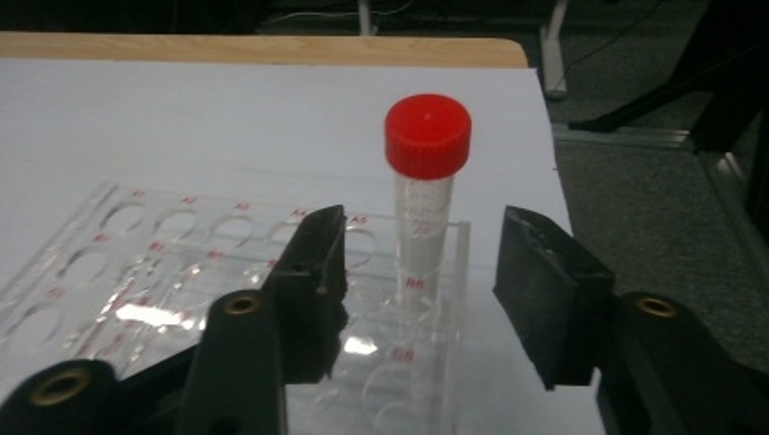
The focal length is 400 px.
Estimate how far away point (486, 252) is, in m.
0.219
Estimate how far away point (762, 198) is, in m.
0.937
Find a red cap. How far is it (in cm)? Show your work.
Location: (428, 120)
Edge pixels: (428, 95), (428, 178)
Size in the image = 178 - 95 = 83 px
True size: about 2.1 cm
Depth = focal length * true size / size in the image = 400 * 2.1 / 83 = 10.1 cm
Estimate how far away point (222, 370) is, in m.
0.054
